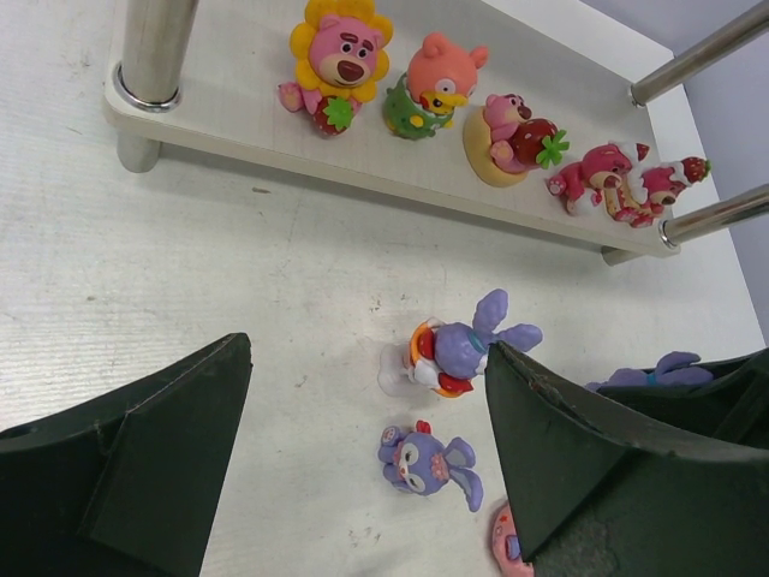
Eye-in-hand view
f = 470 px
- To close the gap between the lilac bunny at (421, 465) and the green flower at (554, 149) by moving only the green flower at (554, 149), which way should the arm slide it in the image, right or left?
= left
- With the camera looking straight north, which compass direction, west or east, leads from the green flower at (554, 149) toward the lilac bunny?
= west
